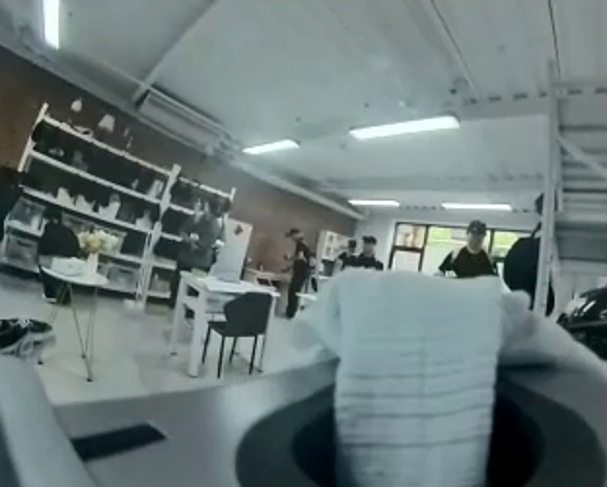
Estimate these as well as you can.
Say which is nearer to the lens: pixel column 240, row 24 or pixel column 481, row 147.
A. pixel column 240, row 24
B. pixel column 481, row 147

A

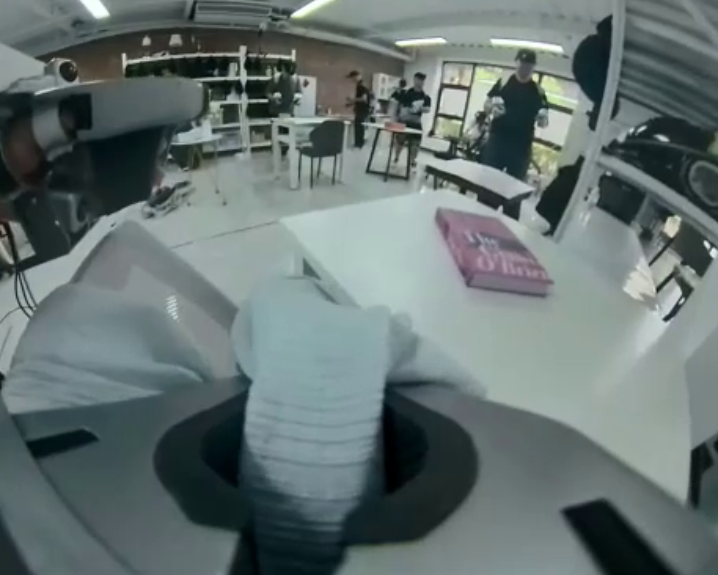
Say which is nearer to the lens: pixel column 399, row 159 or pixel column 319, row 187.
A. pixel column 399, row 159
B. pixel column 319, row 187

B

